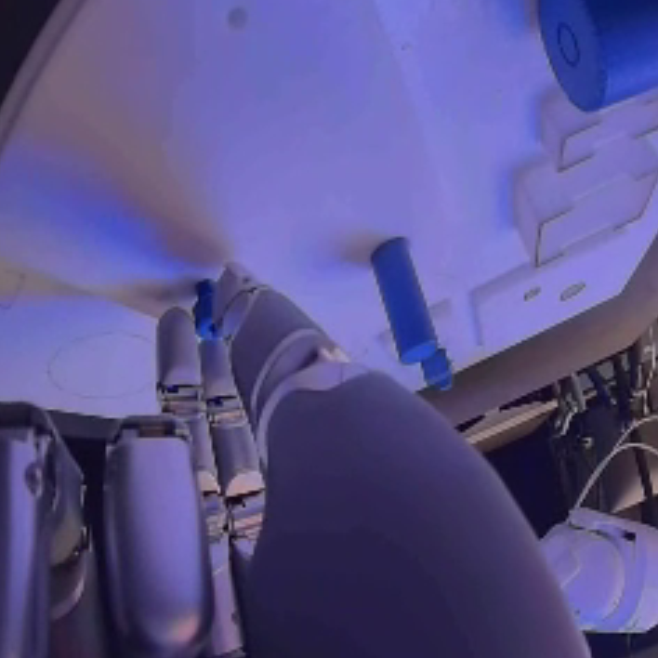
Q: How far away does the spot at pixel 533,305 sit from the point where this was shot in metres?
A: 0.267
Q: What is the depth value of the spot at pixel 600,210 in metres?
A: 0.154
Q: Depth ordering question: the spot at pixel 511,232 in front of the spot at pixel 224,252 relative to the camera? Yes or no?
A: No.
Q: How far is the spot at pixel 71,402 from me, looking through this camera in metres?
A: 0.188
Q: Range to the spot at pixel 625,305 in metres?
A: 0.385
Q: Tell me the distance between the camera and the spot at pixel 425,154. Use metres.
A: 0.132
